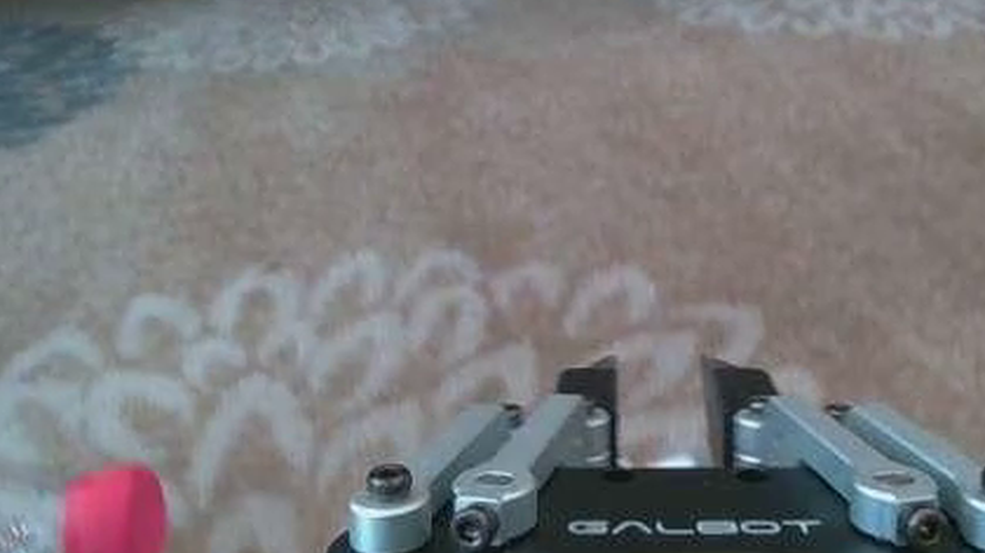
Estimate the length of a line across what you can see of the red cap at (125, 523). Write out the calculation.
True size ≈ 3.0 cm
Endpoints: (62, 523), (167, 523)
Size in pixels = 167 - 62 = 105 px
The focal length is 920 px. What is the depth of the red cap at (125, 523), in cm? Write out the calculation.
Distance = focal length · true size / size in pixels = 920 · 3.0 / 105 = 26.3 cm
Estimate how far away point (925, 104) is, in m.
0.583
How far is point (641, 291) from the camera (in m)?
0.417
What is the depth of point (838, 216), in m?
0.465
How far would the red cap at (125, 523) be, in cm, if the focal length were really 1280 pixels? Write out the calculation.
Distance = focal length · true size / size in pixels = 1280 · 3.0 / 105 = 36.6 cm
